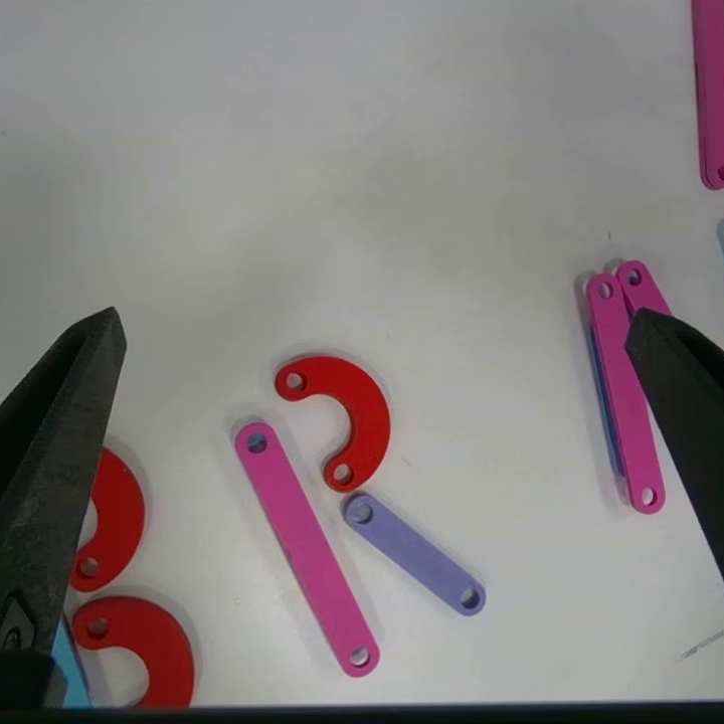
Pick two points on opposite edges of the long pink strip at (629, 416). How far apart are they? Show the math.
Real size ≈ 13.1 cm
Edge pixels: (600, 274), (649, 513)
Size in pixels = √((649 - 600)² + (513 - 274)²) = 244 px
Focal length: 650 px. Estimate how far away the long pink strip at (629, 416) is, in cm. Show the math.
Depth = focal length × real size / size in pixels = 650 × 13.1 / 244 = 34.9 cm
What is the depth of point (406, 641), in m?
0.322
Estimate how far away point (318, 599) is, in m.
0.305
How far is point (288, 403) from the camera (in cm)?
31.9
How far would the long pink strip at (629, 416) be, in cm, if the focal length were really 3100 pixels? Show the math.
Depth = focal length × real size / size in pixels = 3100 × 13.1 / 244 = 166.4 cm
